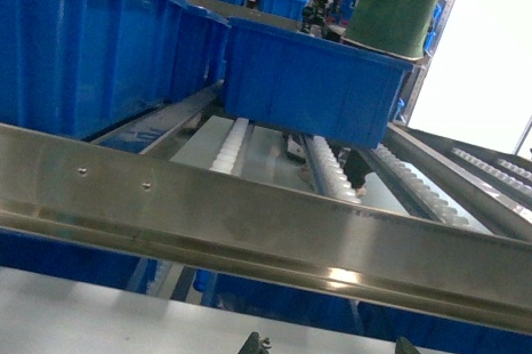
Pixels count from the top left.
Prompt: When you look at this photo, can you tell me which of the two, the large blue bin at (63, 48) or the deep blue bin at (275, 82), is positioned farther away from the camera that took it?
Response: deep blue bin

Prompt: To pick up the deep blue bin at (275, 82), how wide is it across? Use millimeters. Roughly is fine. Leave out the unit.
Response: 169

Prompt: From end to end, how long is the deep blue bin at (275, 82)? Use millimeters. Roughly is fine. Leave out the unit.
Response: 324

